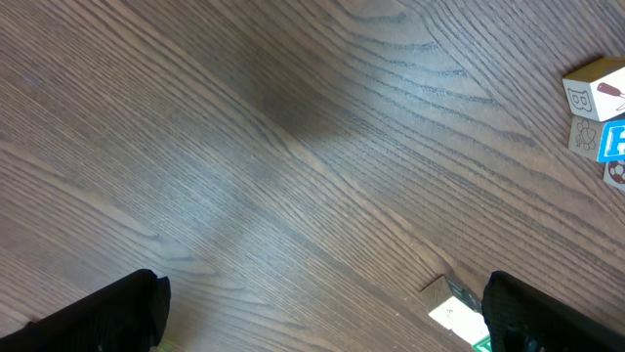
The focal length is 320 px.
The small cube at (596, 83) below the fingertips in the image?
No
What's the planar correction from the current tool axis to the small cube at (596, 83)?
Right 7.3 inches, then up 1.4 inches
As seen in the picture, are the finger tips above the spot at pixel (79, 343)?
Yes
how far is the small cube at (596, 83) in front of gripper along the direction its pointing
5.6 inches
